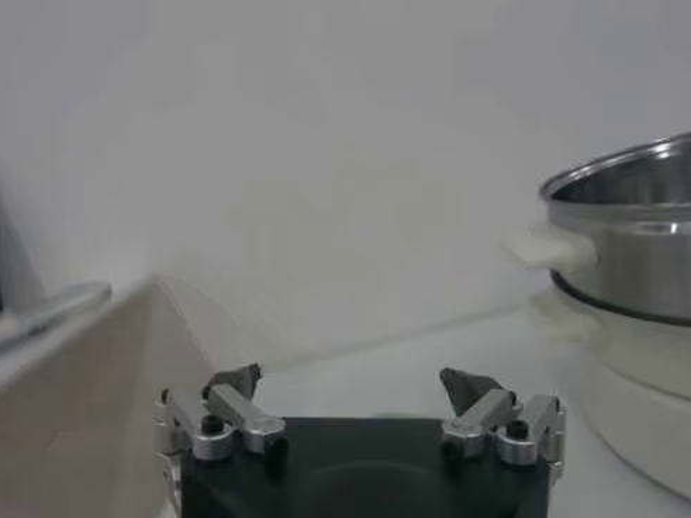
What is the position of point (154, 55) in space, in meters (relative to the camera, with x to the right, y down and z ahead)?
(-0.255, -0.270, 0.608)

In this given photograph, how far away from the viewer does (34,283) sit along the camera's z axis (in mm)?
688

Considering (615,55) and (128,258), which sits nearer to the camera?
(615,55)

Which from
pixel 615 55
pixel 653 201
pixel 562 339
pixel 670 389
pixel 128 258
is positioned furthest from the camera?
pixel 128 258

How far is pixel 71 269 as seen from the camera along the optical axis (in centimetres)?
68.1

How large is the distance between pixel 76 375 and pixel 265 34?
1.923 ft

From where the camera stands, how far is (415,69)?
23.92 inches

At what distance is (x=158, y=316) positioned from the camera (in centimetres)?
69.4

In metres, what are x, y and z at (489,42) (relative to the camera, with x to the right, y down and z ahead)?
(0.185, -0.278, 0.599)

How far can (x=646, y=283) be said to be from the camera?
0.28m

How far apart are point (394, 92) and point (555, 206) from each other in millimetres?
340

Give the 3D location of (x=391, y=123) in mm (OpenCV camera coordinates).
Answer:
(62, -182, 624)

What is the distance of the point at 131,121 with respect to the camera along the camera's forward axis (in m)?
0.63

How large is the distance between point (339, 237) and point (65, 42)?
45.2 centimetres

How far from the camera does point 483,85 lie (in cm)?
61.1

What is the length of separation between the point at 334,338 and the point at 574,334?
41.3 cm

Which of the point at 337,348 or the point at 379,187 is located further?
the point at 337,348

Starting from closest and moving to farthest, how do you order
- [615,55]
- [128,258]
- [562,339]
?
[562,339] → [615,55] → [128,258]

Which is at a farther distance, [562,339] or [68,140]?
[68,140]

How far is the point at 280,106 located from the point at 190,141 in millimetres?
134

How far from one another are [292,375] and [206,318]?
155 millimetres

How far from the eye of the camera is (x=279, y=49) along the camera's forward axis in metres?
0.60

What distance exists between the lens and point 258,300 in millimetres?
686
